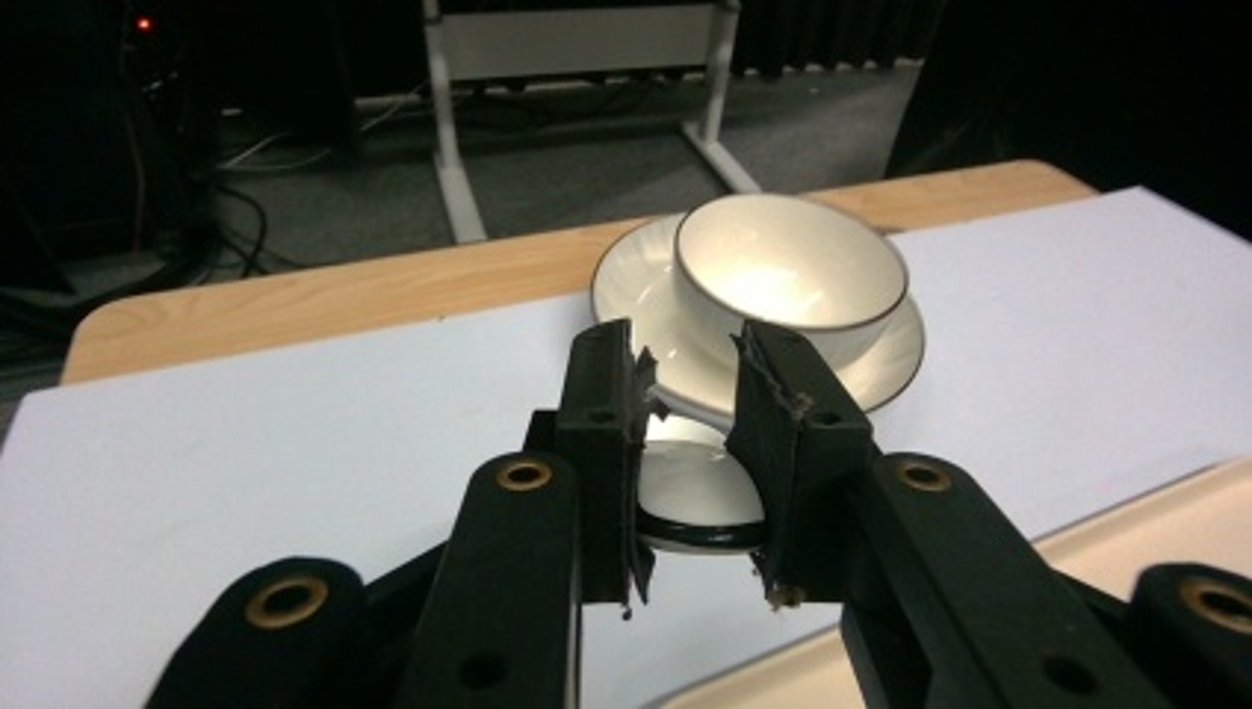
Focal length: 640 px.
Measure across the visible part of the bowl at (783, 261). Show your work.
Real size ~ 11.4 cm
Edge pixels: (673, 278), (906, 284)
Size in pixels = sqrt((906 - 673)**2 + (284 - 278)**2) = 233 px
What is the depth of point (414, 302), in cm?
41.0
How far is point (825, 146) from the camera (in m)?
2.00
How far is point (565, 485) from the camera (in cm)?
7.1
